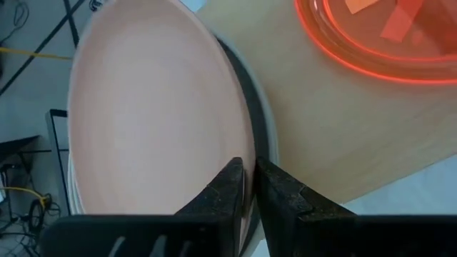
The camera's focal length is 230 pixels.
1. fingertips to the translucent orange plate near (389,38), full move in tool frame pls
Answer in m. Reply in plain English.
0.086 m right, 0.061 m up and 0.053 m forward.
